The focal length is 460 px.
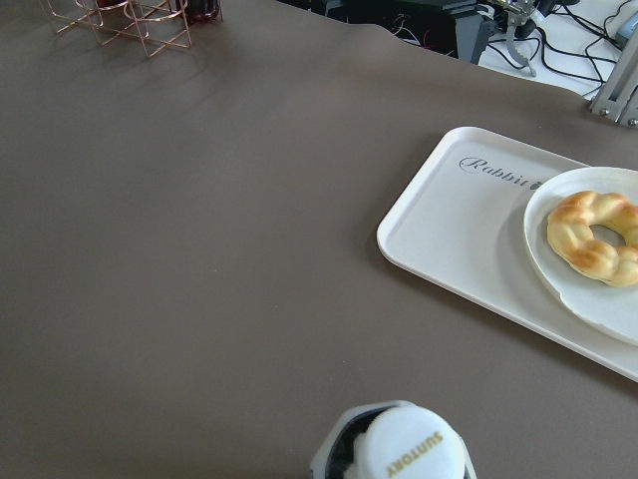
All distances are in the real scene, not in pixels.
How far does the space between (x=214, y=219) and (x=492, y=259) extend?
0.275 m

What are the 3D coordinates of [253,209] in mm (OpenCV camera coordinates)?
(-69, -30, 478)

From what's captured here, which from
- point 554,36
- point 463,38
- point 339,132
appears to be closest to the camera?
point 339,132

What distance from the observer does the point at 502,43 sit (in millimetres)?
867

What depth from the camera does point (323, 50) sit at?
26.17 inches

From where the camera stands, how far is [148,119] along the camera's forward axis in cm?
57.3

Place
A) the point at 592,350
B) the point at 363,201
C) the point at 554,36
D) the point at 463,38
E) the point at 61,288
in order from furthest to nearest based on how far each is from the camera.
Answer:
the point at 554,36, the point at 463,38, the point at 363,201, the point at 61,288, the point at 592,350

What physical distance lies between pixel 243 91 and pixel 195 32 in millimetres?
179

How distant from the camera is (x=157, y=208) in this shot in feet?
1.579

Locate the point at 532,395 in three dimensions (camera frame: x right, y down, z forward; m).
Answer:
(0.164, 0.121, 0.355)

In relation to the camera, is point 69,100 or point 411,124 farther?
point 69,100

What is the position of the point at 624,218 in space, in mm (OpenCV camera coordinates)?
(284, -19, 429)

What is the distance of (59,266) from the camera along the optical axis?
0.436 meters

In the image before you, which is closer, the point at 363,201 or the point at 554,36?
the point at 363,201

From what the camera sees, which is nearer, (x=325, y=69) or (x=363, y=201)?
(x=363, y=201)

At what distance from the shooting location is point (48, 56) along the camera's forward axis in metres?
0.670

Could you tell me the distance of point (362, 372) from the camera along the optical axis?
1.207ft

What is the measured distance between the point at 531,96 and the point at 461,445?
0.562 meters

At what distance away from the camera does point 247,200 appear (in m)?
0.486

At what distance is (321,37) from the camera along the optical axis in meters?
0.686

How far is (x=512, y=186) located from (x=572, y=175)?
5.7 centimetres

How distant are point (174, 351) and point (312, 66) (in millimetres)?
435

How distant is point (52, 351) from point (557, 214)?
1.522 feet
